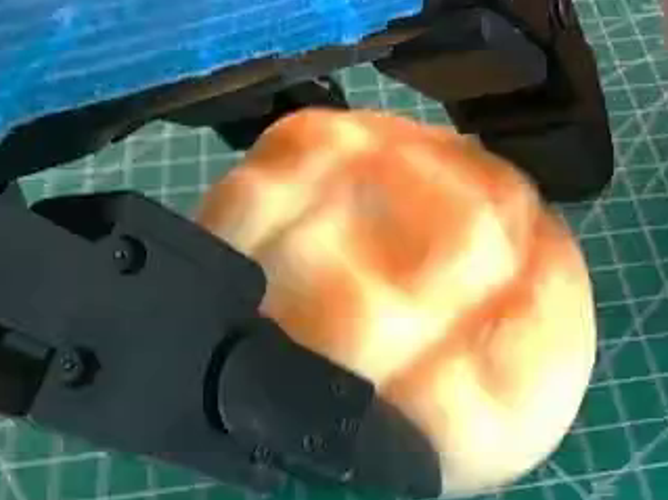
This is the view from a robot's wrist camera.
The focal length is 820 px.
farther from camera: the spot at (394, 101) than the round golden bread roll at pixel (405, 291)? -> yes
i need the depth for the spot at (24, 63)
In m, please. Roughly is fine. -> Roughly 0.06 meters from the viewpoint.
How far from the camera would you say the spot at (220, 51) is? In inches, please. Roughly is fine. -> Around 3 inches.
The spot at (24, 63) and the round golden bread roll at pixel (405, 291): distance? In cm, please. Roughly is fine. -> roughly 8 centimeters
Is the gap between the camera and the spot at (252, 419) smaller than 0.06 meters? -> no
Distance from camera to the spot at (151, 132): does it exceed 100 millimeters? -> yes
